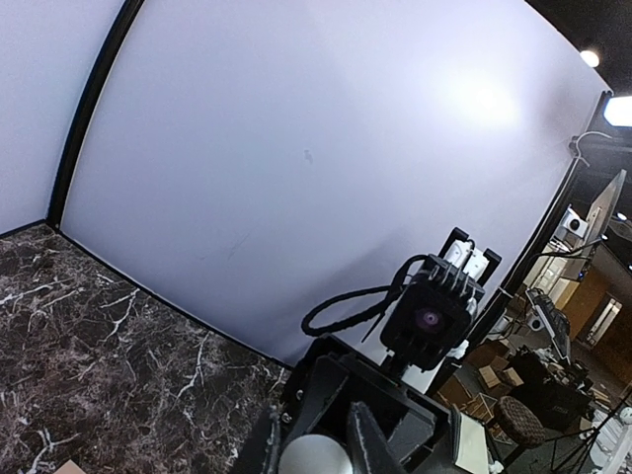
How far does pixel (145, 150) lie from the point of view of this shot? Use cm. Roughly 64.2 cm.
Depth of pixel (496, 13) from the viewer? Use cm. Roughly 51.4 cm.
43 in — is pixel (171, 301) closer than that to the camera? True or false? True.
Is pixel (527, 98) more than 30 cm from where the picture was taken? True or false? True.
